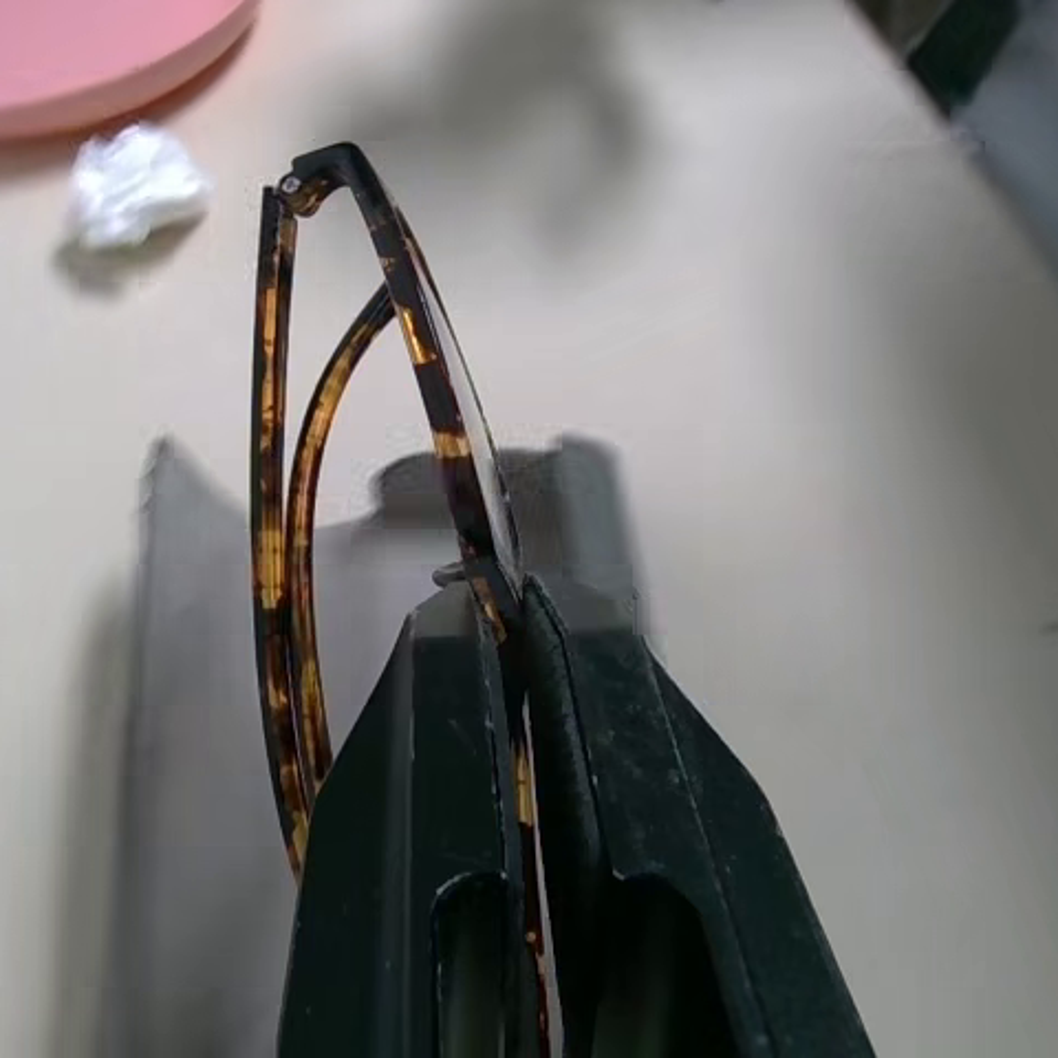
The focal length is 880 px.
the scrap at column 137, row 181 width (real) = 1.7 inches
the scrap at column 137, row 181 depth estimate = 10.9 inches
